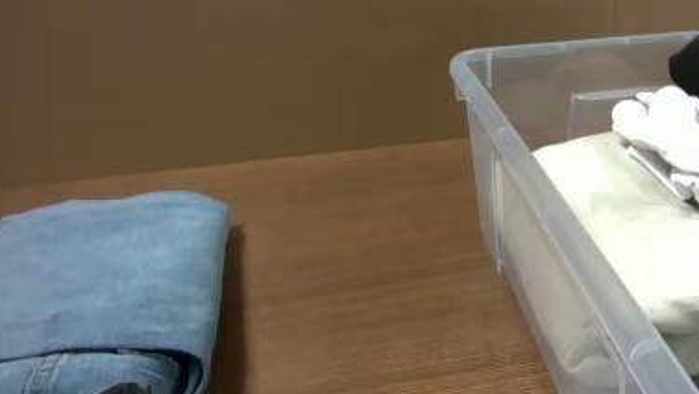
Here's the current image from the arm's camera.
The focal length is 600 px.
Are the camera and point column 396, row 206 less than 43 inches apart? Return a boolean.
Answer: True
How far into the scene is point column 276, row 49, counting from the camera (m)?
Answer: I'd estimate 0.580 meters.
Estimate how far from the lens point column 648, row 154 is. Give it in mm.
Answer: 371 millimeters, roughly.
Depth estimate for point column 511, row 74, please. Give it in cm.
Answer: Its depth is about 42.1 centimeters.
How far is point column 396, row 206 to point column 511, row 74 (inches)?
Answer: Roughly 6.1 inches.
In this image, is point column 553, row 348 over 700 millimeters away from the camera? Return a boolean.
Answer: False
